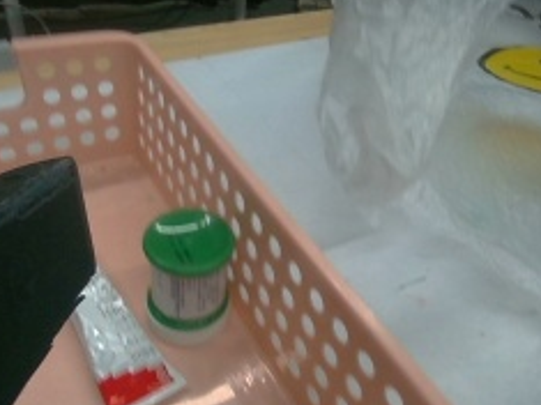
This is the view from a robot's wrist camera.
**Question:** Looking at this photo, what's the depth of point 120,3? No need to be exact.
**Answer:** 177 centimetres

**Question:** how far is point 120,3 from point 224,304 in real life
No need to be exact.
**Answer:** 177 centimetres

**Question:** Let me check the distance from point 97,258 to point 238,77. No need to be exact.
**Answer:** 22 centimetres

